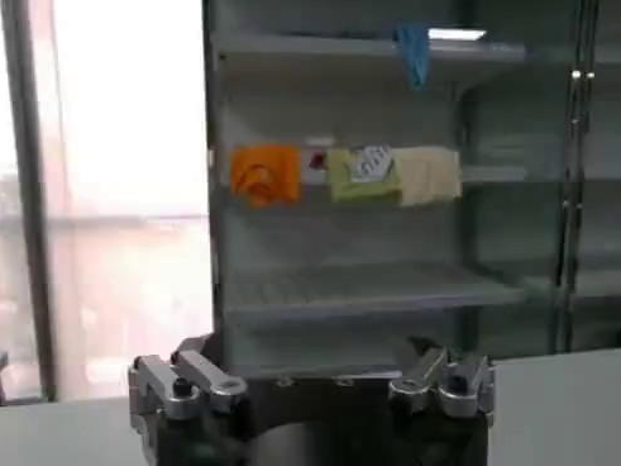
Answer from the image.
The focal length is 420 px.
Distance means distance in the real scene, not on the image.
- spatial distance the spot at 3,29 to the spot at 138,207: 2.6ft
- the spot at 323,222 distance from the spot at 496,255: 2.2ft
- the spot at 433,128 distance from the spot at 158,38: 3.5ft
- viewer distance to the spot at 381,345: 5.2ft
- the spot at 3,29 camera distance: 4.7ft
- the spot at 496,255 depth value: 5.3ft
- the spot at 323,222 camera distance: 4.9ft
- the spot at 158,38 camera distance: 5.0ft
